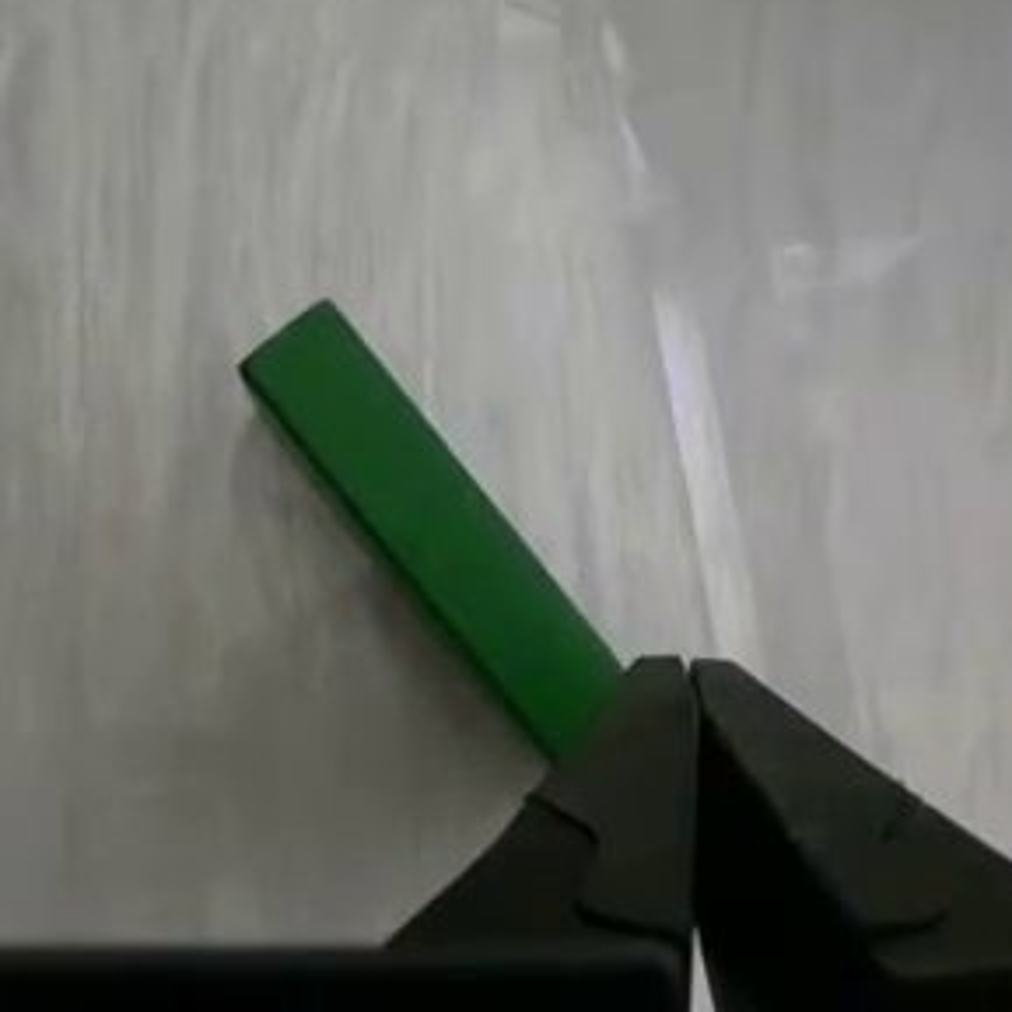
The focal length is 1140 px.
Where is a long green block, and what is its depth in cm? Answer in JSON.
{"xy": [421, 523], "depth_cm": 14.9}
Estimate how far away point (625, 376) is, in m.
0.172
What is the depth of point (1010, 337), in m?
0.182
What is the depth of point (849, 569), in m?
0.173
